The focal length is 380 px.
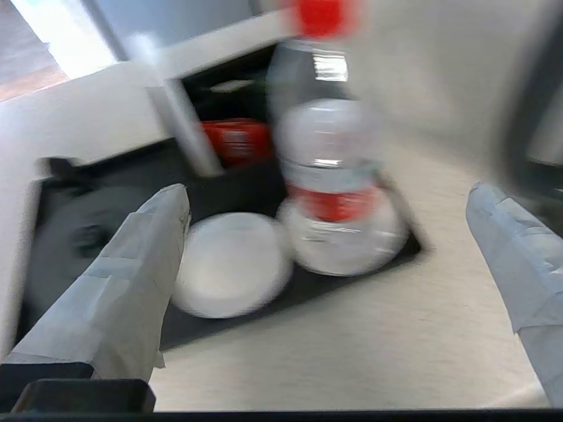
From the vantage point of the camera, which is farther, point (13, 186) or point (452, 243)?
point (13, 186)

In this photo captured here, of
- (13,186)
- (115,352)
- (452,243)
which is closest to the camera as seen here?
(115,352)

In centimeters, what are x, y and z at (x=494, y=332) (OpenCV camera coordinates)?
(15.8, 9.0, 27.2)

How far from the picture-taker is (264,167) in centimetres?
34.0

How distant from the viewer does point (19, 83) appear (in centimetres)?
272.9

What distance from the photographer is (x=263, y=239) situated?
1.126 feet

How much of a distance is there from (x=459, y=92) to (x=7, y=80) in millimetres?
3315

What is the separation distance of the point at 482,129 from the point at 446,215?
4.70 inches

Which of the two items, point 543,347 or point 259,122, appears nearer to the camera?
point 543,347

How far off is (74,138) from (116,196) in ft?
0.58

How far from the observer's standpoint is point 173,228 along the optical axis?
121 millimetres

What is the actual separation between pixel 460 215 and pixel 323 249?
0.429 ft

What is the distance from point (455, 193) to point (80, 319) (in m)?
0.34

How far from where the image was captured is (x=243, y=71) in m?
0.38

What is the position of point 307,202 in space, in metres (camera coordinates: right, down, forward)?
(0.018, -0.006, 0.264)

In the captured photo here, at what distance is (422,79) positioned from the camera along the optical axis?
451mm

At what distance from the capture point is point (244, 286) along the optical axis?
0.32m

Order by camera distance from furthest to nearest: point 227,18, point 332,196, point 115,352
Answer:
point 227,18 → point 332,196 → point 115,352

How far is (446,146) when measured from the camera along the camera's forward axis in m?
0.38

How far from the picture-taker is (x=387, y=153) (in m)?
0.39

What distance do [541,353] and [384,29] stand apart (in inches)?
21.04

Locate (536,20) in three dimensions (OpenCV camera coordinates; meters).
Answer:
(0.329, -0.246, 0.474)

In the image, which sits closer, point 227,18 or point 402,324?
point 402,324
